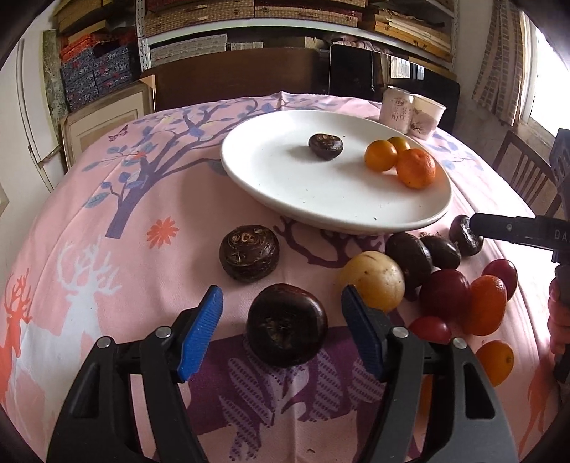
Between the small dark fruit @ (325, 146) and the dark brown round fruit @ (287, 335), the one more in the foreground is the dark brown round fruit.
The depth of the spot at (145, 154) exceeds that of the white plate @ (303, 185) by 3 inches.
The spot at (245, 391) has a depth from the camera of 4 inches.
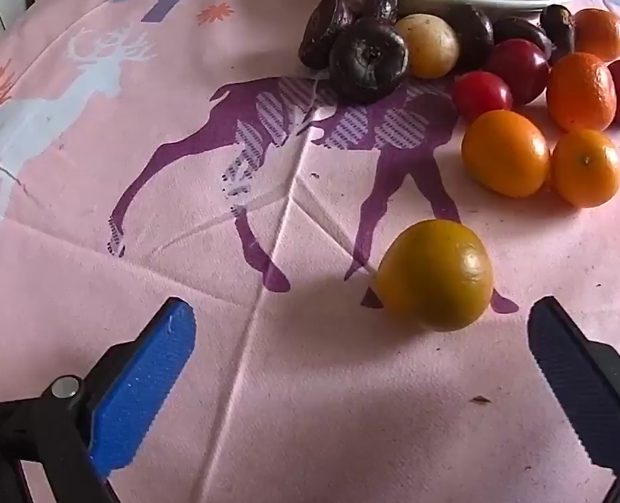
Between the spot at (327, 246) and the smooth yellow-orange citrus fruit @ (435, 275), the one more in the foreground is the smooth yellow-orange citrus fruit @ (435, 275).
The depth of the spot at (403, 196) exceeds that of the spot at (558, 350) by 3 inches.
The spot at (497, 340) has a depth from the camera of 5 inches.
